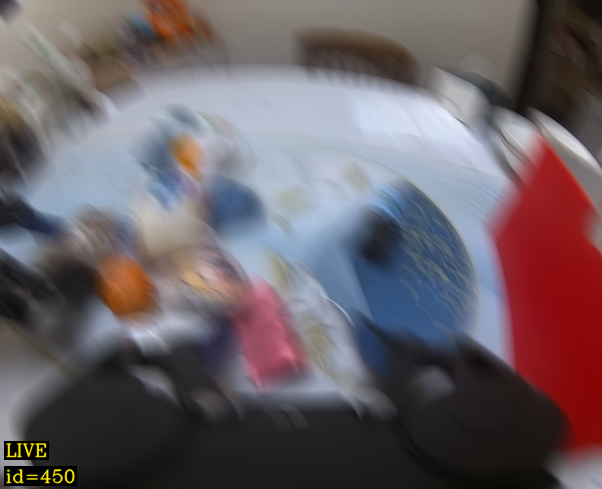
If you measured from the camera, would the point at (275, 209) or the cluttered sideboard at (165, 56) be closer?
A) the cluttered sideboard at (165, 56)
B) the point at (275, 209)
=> B) the point at (275, 209)
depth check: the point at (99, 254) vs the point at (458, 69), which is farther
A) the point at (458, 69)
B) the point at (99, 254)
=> A) the point at (458, 69)
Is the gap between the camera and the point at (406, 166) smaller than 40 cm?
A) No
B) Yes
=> B) Yes
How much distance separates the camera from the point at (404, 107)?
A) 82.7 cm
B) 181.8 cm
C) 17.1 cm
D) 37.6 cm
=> D) 37.6 cm
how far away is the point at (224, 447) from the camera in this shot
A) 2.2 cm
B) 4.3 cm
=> B) 4.3 cm
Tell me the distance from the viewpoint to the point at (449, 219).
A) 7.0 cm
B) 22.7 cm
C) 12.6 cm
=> B) 22.7 cm
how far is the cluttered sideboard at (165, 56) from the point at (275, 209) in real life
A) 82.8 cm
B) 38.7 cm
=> A) 82.8 cm
